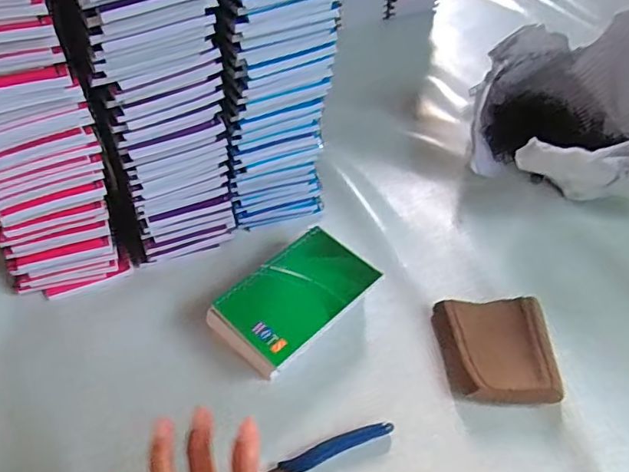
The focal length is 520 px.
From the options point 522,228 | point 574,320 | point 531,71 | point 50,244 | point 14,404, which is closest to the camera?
point 14,404

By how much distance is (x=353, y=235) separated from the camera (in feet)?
1.811

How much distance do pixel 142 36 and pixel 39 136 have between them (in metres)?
0.104

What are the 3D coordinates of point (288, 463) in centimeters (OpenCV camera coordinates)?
(-2.1, 16.9, 38.6)

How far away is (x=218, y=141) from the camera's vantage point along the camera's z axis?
44.1cm

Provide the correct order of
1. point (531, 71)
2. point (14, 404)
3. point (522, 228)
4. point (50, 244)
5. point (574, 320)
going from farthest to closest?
1. point (531, 71)
2. point (522, 228)
3. point (574, 320)
4. point (50, 244)
5. point (14, 404)

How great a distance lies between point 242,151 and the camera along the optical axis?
46.5 centimetres

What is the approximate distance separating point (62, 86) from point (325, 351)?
29.6cm

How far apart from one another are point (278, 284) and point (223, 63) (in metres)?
0.186

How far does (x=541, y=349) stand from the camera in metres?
0.457

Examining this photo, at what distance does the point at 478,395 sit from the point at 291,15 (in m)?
0.327

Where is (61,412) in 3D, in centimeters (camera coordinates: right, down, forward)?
(-20.1, 14.0, 39.0)

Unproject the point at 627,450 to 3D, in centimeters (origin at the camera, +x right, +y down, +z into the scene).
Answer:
(23.3, 16.1, 42.3)

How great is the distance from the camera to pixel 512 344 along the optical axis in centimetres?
45.2

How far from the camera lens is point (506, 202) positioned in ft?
1.895

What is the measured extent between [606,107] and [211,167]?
478 millimetres

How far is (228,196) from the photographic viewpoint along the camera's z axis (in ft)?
1.606

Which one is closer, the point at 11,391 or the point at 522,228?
the point at 11,391

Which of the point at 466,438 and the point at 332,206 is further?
the point at 332,206

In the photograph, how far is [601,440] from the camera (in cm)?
42.7

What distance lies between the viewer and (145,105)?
37.9 centimetres

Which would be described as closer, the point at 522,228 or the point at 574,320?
the point at 574,320

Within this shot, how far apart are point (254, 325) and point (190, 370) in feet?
0.238
